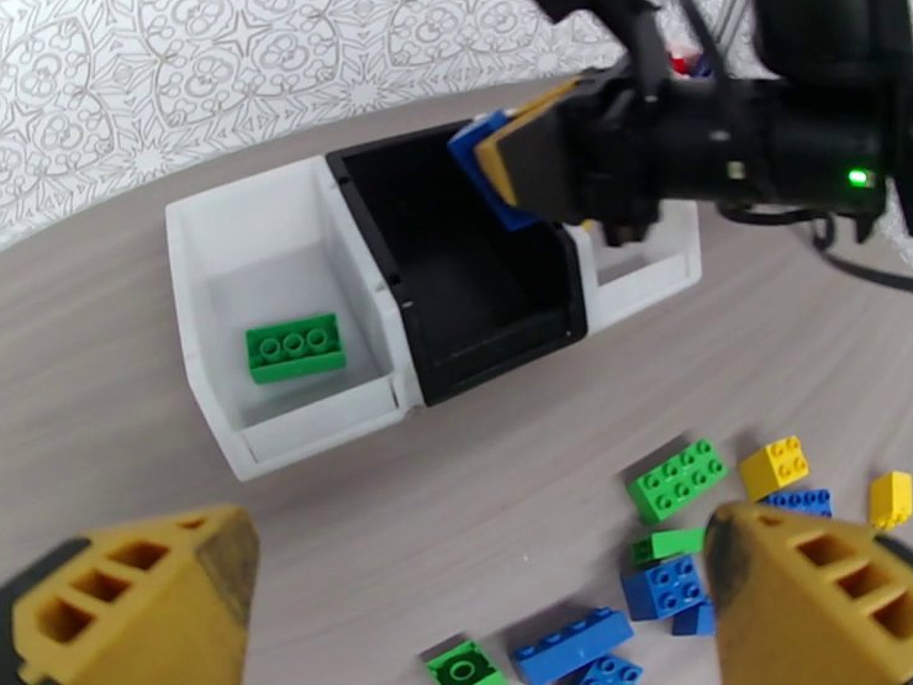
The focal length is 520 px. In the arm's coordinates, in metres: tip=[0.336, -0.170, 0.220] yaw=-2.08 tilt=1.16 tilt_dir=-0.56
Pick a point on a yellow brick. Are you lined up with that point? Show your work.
Yellow brick: at (774, 467)
Going straight down, the gripper lands at: (430, 607)
Error right in the picture ≈ 0.222 m
Error up in the picture ≈ 0.069 m
Picture right, in the arm's axes = (cos(yaw), sin(yaw)) = (cos(-2.08), sin(-2.08)) = (-0.487, -0.873)
Picture up, in the arm's axes = (-sin(yaw), cos(yaw)) = (0.873, -0.487)
Move = error right · picture right + error up · picture up = 0.222 · (-0.487, -0.873) + 0.069 · (0.873, -0.487) = (-0.048, -0.227) m
New position = tip + move = (0.336, -0.170) + (-0.048, -0.227) = (0.288, -0.397) m
Length of the move = √((-0.048)² + (-0.227)²) = 0.232 m
Lined up (within 0.02 m)? 0.232 ≥ 0.02, so no
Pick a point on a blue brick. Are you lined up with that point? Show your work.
Blue brick: at (664, 589)
Going straight down, the gripper lands at: (430, 607)
Error right in the picture ≈ 0.128 m
Error up in the picture ≈ 0.001 m
Picture right, in the arm's axes = (cos(yaw), sin(yaw)) = (cos(-2.08), sin(-2.08)) = (-0.487, -0.873)
Picture up, in the arm's axes = (-sin(yaw), cos(yaw)) = (0.873, -0.487)
Move = error right · picture right + error up · picture up = 0.128 · (-0.487, -0.873) + 0.001 · (0.873, -0.487) = (-0.061, -0.112) m
New position = tip + move = (0.336, -0.170) + (-0.061, -0.112) = (0.275, -0.282) m
Length of the move = √((-0.061)² + (-0.112)²) = 0.128 m
Lined up (within 0.02 m)? 0.128 ≥ 0.02, so no
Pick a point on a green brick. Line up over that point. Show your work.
Green brick: at (668, 488)
Going straight down, the gripper lands at: (430, 607)
Error right in the picture ≈ 0.147 m
Error up in the picture ≈ 0.069 m
Picture right, in the arm's axes = (cos(yaw), sin(yaw)) = (cos(-2.08), sin(-2.08)) = (-0.487, -0.873)
Picture up, in the arm's axes = (-sin(yaw), cos(yaw)) = (0.873, -0.487)
Move = error right · picture right + error up · picture up = 0.147 · (-0.487, -0.873) + 0.069 · (0.873, -0.487) = (-0.011, -0.162) m
New position = tip + move = (0.336, -0.170) + (-0.011, -0.162) = (0.325, -0.332) m
Length of the move = √((-0.011)² + (-0.162)²) = 0.162 m
Lined up to begin with (within 0.02 m)? 0.162 ≥ 0.02, so no
